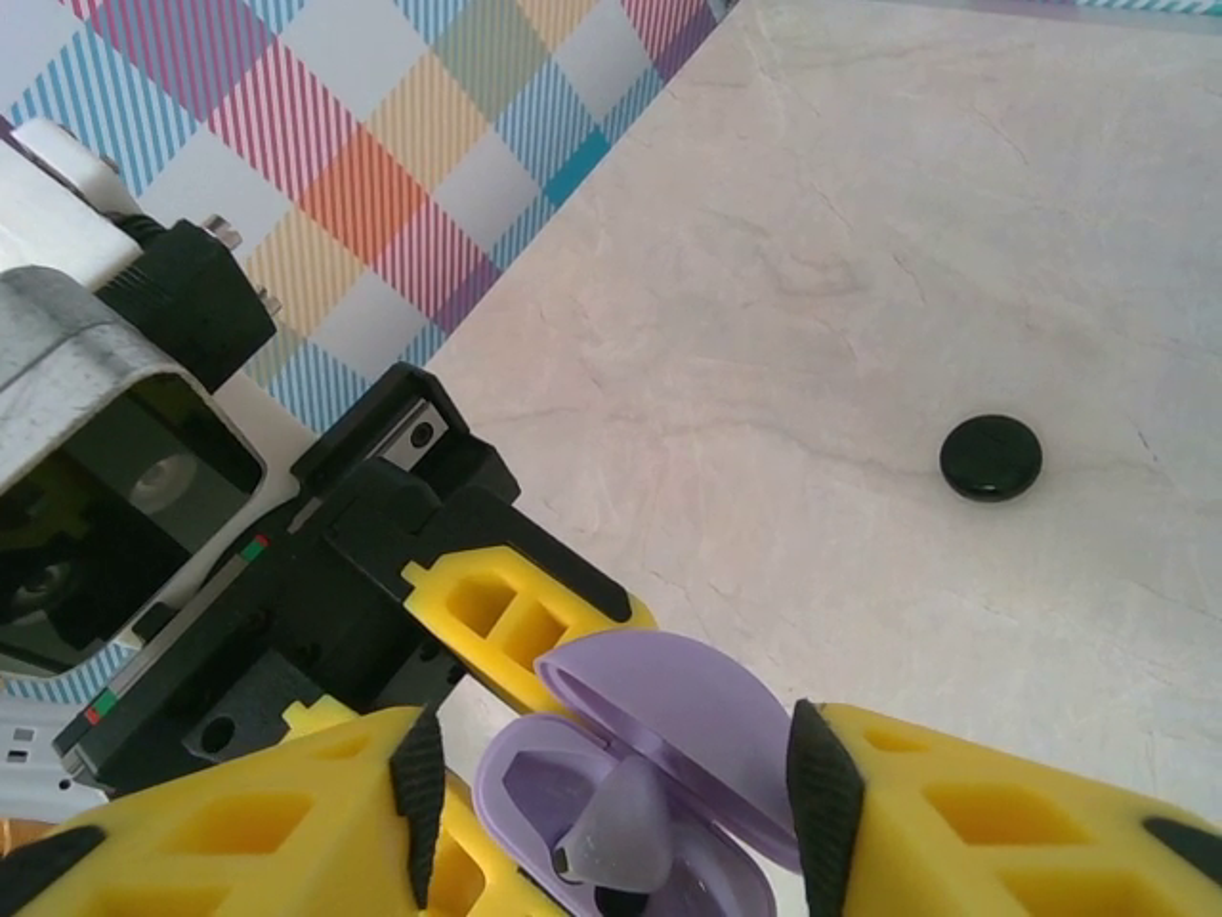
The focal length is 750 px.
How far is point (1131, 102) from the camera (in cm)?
46.5
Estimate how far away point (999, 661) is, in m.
0.37
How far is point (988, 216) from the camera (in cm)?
47.9
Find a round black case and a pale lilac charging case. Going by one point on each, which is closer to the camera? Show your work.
Round black case: pixel (991, 457), depth: about 39.5 cm
Pale lilac charging case: pixel (680, 715), depth: about 10.3 cm
Compare the depths: 10.3 < 39.5
Closer: pale lilac charging case
